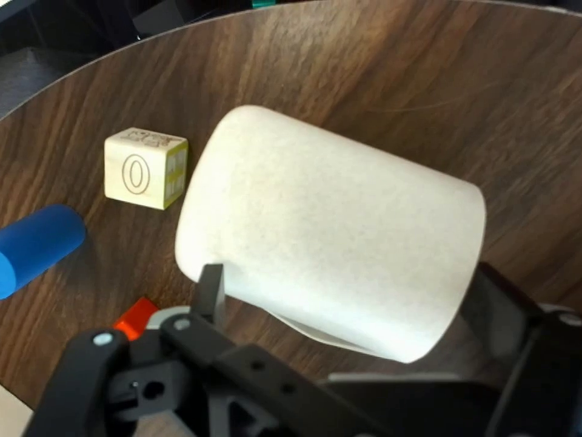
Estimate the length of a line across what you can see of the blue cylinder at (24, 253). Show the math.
Actual size ≈ 2.9 cm
Edges: (10, 224), (36, 276)
Size in pixels = √((36 − 10)² + (276 − 224)²) = 58 px
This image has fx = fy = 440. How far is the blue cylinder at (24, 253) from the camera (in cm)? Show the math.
Depth = focal length × actual size / size in pixels = 440 × 2.9 / 58 = 22.0 cm
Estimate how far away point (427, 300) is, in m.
0.144
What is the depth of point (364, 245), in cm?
14.7
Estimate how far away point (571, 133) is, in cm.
19.3
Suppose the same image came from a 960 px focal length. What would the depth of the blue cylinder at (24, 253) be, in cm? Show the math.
Depth = focal length × actual size / size in pixels = 960 × 2.9 / 58 = 48.0 cm
